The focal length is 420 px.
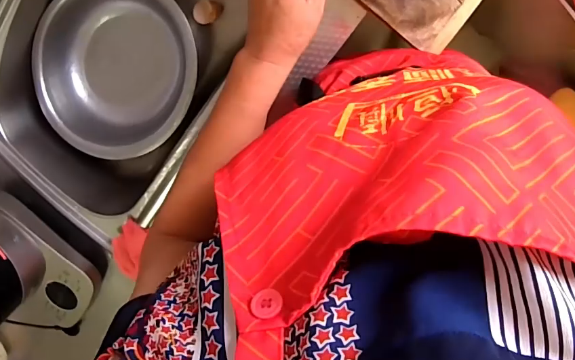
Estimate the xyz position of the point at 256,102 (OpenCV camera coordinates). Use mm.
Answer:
(-30, -73, 392)

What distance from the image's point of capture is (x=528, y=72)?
1.447 m

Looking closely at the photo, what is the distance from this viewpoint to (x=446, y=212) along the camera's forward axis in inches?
6.23

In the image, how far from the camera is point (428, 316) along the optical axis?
0.524 feet

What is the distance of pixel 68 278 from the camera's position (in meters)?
0.631

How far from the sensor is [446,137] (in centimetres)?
19.8

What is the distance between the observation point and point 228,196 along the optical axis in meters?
0.268

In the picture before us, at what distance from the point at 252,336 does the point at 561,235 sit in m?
0.150

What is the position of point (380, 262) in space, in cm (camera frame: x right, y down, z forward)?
(4.4, 4.1, 19.6)

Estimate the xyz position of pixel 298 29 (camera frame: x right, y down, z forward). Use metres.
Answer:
(0.009, -0.139, 0.370)

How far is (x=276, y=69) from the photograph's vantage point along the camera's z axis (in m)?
0.384

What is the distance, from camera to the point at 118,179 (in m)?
0.776

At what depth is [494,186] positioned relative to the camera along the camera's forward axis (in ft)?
0.556
